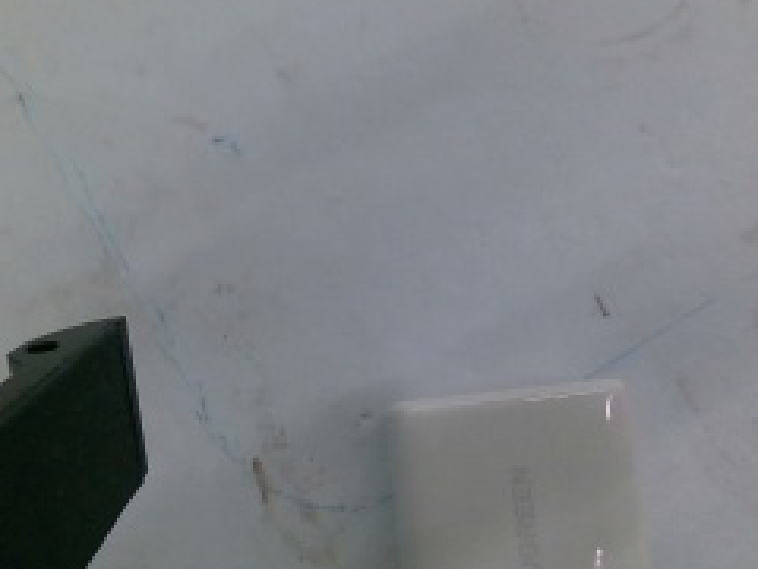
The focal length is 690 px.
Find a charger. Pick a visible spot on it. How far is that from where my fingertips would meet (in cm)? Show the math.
Where the fingertips would meet: pixel (463, 380), depth ≈ 11.4 cm
Charger: pixel (519, 510), depth ≈ 12.8 cm
Forward = object depth − fingertip depth = 12.8 − 11.4 = 1.4 cm
Right of the fingertips ≈ 1.2 cm
Down from the fingertips ≈ 2.5 cm
Total distance = √(forward² + right² + down²) = √(1.4² + 1.2² + 2.5²) = 3.1 cm
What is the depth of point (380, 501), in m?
0.154
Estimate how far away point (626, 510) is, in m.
0.127
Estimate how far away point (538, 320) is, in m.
0.157
